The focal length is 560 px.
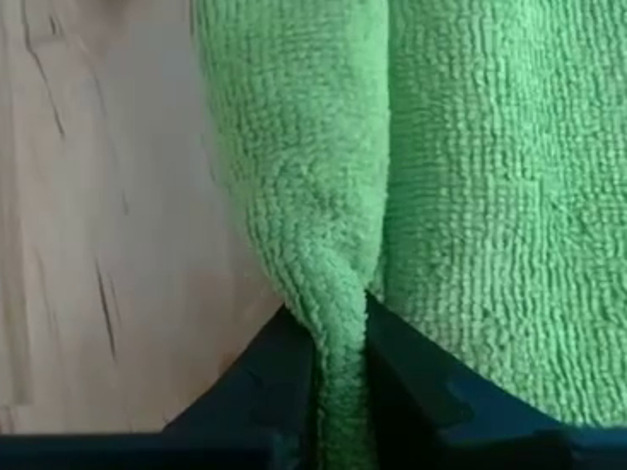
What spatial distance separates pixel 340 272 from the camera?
0.090 m

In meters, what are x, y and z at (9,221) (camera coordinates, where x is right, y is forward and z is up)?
(-0.056, 0.097, 0.002)

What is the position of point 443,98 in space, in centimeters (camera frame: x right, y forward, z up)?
(2.3, 10.1, 2.5)

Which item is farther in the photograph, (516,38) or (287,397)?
(516,38)

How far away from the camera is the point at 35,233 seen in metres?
0.097

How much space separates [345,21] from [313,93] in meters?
0.014

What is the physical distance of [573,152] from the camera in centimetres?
10.2

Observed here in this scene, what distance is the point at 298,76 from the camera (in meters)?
0.095

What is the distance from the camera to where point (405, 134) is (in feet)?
0.333

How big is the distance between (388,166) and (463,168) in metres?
0.013

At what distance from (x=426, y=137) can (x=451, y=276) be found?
25 millimetres

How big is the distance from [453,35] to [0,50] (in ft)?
0.276

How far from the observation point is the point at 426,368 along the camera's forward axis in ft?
0.246

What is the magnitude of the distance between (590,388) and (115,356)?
8.1 centimetres

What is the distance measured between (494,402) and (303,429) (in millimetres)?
23

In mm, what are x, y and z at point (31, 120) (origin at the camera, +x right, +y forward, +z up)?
(-52, 98, 21)

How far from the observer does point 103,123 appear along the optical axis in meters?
0.099

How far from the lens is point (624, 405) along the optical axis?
3.79 inches

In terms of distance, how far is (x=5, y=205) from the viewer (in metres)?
0.098

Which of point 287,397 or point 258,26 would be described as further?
point 258,26

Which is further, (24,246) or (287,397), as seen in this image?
(24,246)
